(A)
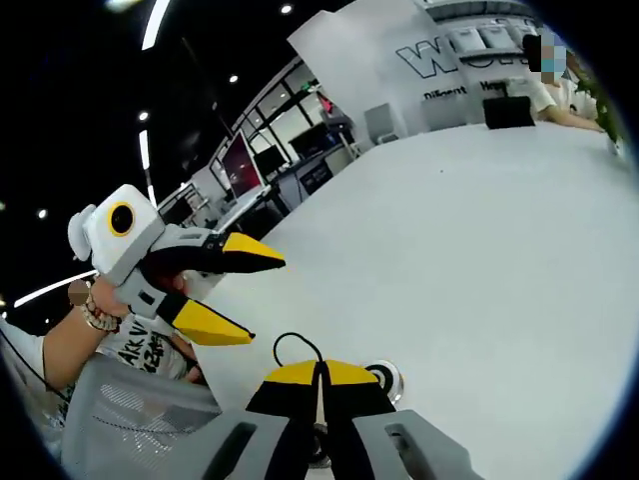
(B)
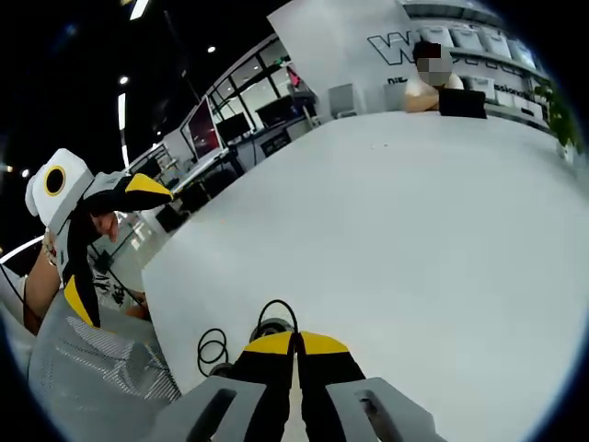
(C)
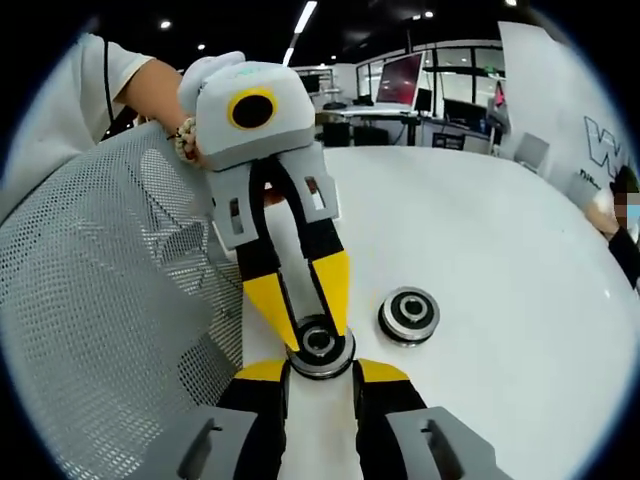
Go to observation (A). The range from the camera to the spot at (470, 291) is 169 millimeters.
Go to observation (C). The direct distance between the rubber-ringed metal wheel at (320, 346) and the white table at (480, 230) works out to 256 millimeters.
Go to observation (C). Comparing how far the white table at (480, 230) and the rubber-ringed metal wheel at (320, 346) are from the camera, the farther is the white table.
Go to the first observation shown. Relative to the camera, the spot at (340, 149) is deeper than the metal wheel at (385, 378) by 2164 millimeters.
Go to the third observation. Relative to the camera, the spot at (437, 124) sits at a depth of 1544 millimeters.
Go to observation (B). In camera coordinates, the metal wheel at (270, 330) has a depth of 149 millimeters.
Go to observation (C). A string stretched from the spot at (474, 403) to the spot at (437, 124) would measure 2249 millimeters.
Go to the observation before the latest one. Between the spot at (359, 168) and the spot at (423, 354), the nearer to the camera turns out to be the spot at (423, 354).
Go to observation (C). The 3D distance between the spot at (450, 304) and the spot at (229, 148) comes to 202 millimeters.
